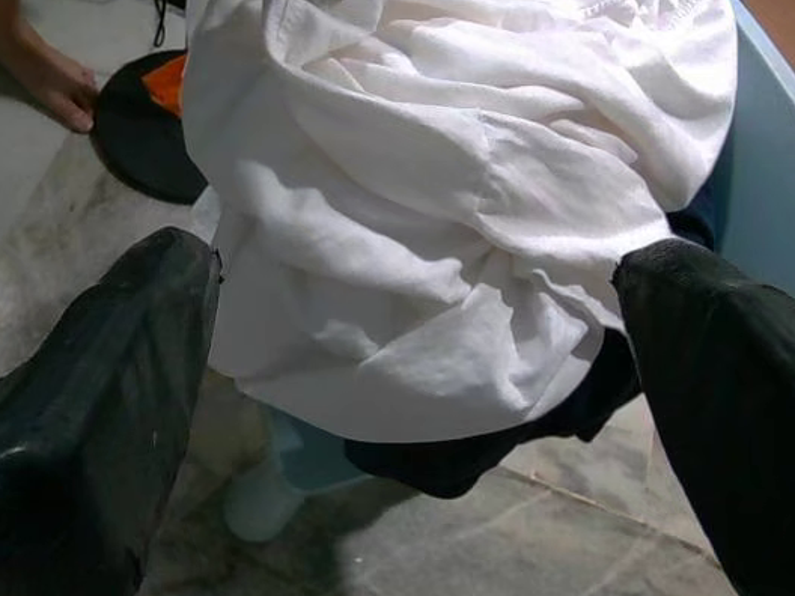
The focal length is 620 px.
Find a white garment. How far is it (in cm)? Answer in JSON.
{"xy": [438, 151], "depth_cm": 23.3}
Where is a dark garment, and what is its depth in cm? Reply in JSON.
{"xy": [749, 384], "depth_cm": 6.9}
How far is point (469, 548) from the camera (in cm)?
83.7
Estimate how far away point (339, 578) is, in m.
0.77
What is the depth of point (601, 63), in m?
0.30
